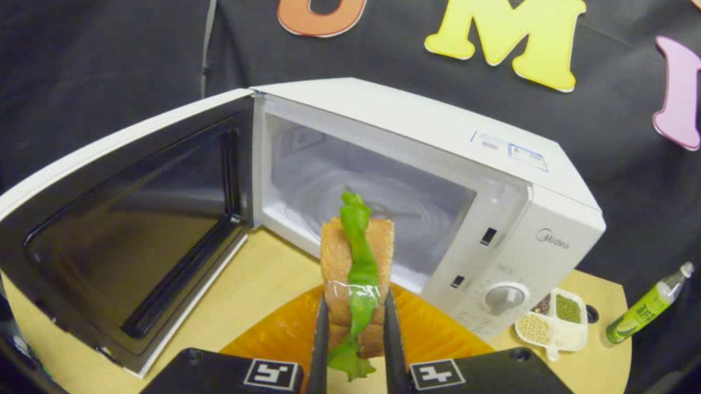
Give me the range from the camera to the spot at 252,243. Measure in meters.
0.443

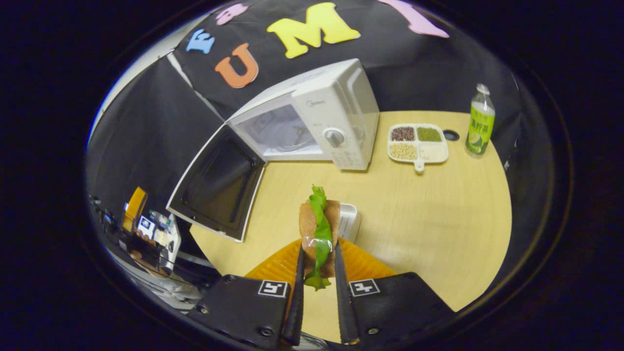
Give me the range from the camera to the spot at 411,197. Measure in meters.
0.276

